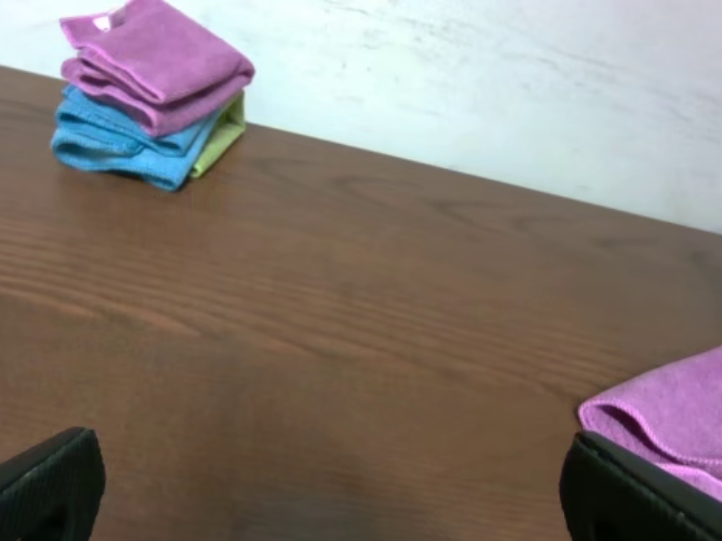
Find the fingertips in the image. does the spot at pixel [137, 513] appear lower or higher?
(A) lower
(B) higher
(A) lower
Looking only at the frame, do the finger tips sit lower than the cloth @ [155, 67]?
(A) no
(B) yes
(B) yes
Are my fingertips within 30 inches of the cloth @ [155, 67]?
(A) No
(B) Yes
(B) Yes
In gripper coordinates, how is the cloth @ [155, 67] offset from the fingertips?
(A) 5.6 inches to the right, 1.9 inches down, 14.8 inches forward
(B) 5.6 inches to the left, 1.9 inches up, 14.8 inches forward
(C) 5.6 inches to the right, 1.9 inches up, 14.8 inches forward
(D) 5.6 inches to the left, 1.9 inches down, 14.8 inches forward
(B) 5.6 inches to the left, 1.9 inches up, 14.8 inches forward
